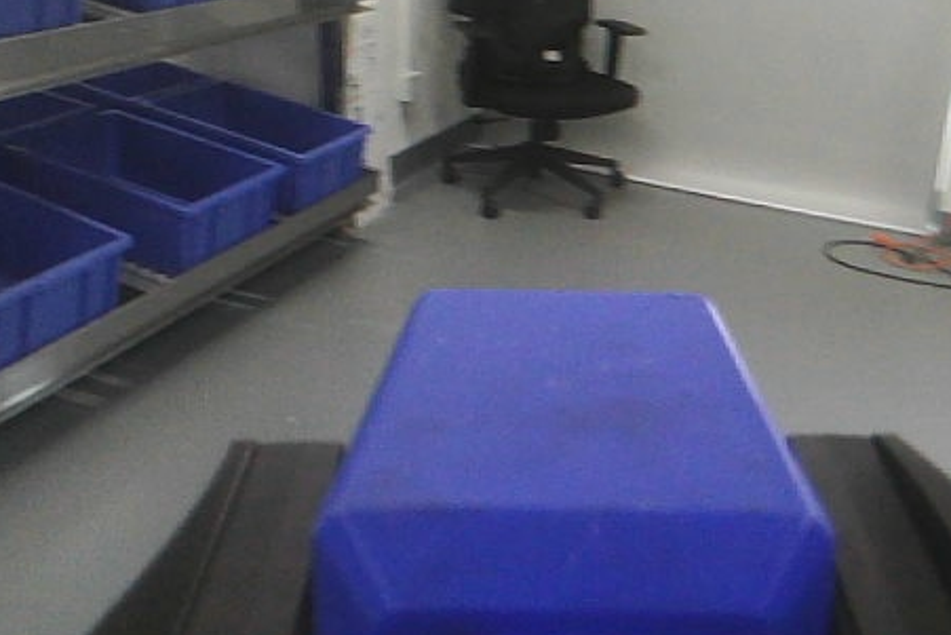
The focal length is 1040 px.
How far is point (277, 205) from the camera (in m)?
2.416
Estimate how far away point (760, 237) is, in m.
3.453
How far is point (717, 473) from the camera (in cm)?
8.6
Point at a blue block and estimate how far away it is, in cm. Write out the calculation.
Pixel: (572, 532)
Edges: (317, 528), (829, 528)
Apparent span = 829 - 317 = 512 px
Real span: about 4.0 cm
Distance from the camera = focal length * real span / apparent span = 1040 * 4.0 / 512 = 8.1 cm
